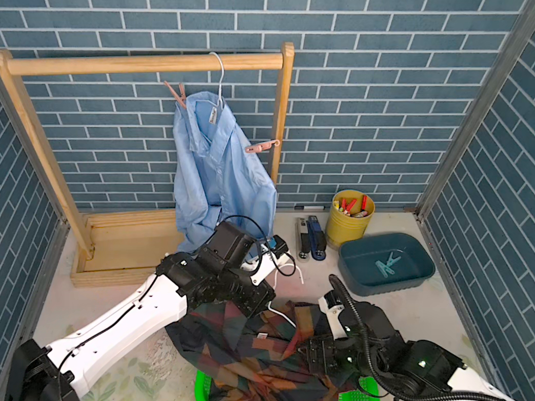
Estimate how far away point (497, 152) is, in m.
0.936
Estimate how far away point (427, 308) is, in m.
1.020
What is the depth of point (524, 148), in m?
0.851
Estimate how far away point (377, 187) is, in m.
1.210
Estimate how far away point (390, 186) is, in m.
1.205
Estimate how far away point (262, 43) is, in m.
0.870
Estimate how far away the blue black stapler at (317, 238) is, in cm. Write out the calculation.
Endpoints: (313, 215), (321, 260)
Actual span ≈ 14.3 cm
Span in the image = √((321 - 313)² + (260 - 215)²) = 46 px
Focal length ≈ 380 px
Distance from the camera = focal length × actual span / span in the image = 380 × 14.3 / 46 = 118.1 cm
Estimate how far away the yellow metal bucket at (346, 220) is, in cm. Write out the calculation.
Endpoints: (334, 249), (359, 190)
Actual span ≈ 18.1 cm
Span in the image = √((359 - 334)² + (249 - 190)²) = 64 px
Distance from the camera = focal length × actual span / span in the image = 380 × 18.1 / 64 = 107.5 cm
